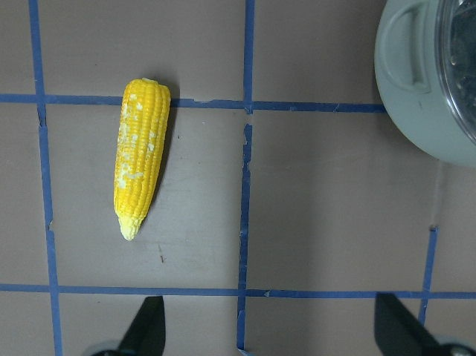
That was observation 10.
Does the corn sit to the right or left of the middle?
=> left
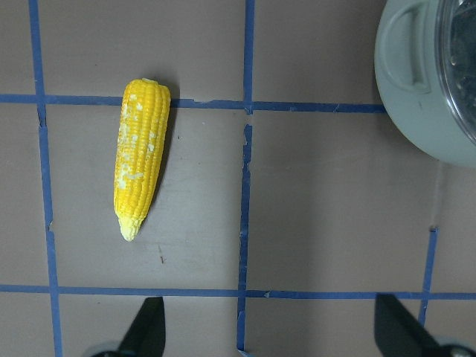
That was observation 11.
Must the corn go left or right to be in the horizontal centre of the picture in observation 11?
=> right
